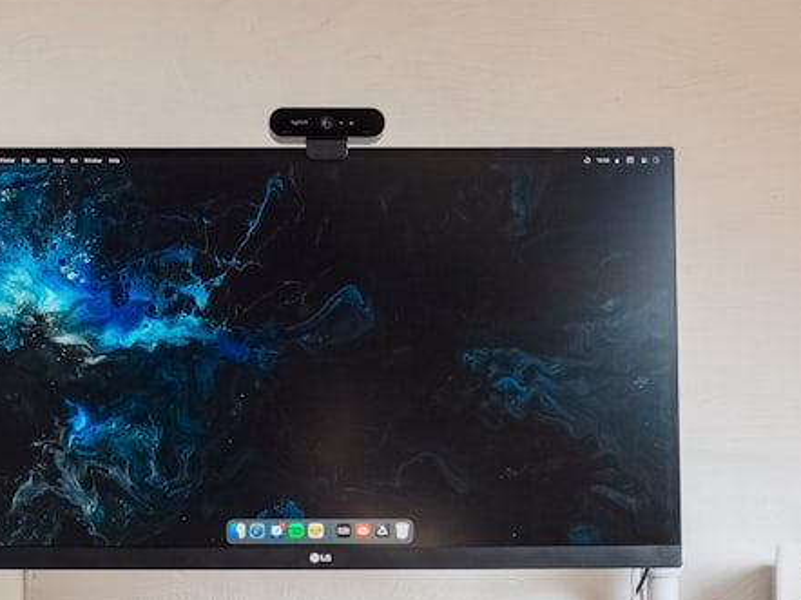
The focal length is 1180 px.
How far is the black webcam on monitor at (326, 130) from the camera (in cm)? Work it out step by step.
Endpoints: (268, 130), (384, 130)
True size ~ 11.3 cm
Size in the image = 384 - 268 = 116 px
Depth = focal length * true size / size in the image = 1180 * 11.3 / 116 = 114.9 cm
